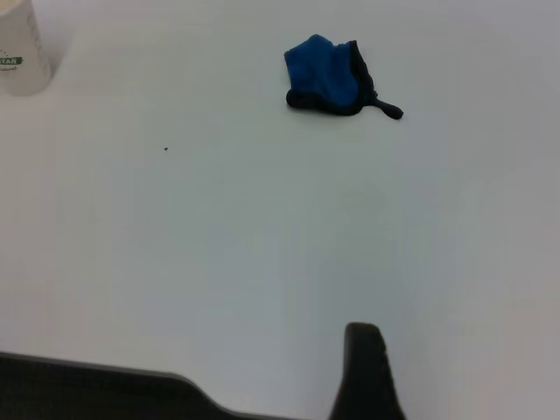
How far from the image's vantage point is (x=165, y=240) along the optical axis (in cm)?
53.5

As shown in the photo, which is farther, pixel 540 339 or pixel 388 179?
pixel 388 179

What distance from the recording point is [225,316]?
0.493 meters

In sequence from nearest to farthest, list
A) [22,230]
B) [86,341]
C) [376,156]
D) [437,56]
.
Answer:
[86,341], [22,230], [376,156], [437,56]

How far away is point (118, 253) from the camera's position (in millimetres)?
527

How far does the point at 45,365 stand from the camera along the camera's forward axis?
1.537 ft

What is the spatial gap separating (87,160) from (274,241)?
0.228m

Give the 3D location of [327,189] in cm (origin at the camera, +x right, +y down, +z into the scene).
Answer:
(5.6, -2.7, 57.0)

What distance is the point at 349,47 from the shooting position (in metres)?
0.647

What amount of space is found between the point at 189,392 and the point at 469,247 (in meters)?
0.302

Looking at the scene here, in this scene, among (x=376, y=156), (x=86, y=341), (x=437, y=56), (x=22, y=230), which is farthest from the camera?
(x=437, y=56)

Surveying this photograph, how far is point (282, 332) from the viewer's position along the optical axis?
485 millimetres

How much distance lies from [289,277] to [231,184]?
12.7 cm

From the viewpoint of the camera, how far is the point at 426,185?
1.884 ft

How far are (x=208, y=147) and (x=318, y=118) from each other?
0.436ft

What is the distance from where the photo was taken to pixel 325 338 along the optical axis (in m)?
0.482

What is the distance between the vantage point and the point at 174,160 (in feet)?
1.931

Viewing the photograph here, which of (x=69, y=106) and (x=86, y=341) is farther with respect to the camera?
(x=69, y=106)

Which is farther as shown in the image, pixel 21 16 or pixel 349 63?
pixel 349 63

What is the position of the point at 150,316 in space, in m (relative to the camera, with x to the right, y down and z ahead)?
(-0.114, 0.094, 0.492)

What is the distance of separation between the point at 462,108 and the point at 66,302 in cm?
48.3

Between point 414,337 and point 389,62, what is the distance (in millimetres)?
359

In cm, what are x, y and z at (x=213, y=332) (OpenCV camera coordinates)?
(-5.6, 10.7, 48.5)
